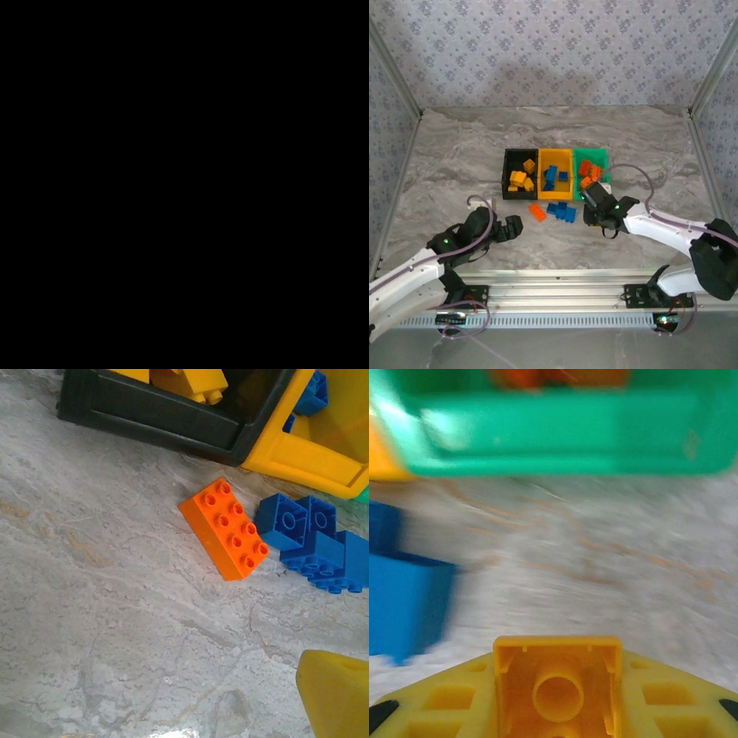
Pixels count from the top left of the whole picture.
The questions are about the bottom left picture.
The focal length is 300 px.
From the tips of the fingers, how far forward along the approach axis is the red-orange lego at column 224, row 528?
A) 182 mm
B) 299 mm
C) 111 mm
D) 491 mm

C)

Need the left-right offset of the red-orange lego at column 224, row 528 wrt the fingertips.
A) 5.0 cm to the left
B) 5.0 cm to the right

B)

